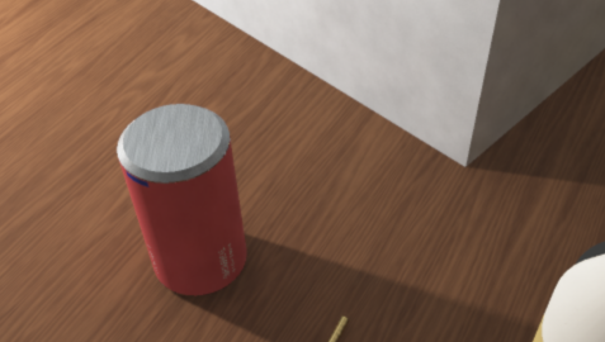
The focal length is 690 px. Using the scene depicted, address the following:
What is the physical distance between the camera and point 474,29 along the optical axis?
1.526 ft

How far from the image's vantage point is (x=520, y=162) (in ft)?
1.80

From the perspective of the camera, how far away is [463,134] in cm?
53.0

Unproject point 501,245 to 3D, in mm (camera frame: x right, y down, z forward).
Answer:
(143, 53, 493)

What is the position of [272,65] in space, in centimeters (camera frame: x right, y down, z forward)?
(-2.8, -10.0, 64.7)

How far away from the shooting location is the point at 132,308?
466mm

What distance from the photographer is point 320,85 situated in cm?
62.4

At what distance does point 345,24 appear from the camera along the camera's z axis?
56.4 cm

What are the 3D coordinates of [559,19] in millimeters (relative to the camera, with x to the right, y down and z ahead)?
(199, -117, 529)

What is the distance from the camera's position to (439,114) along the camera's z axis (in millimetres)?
538

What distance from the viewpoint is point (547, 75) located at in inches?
22.60

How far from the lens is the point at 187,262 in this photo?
439mm
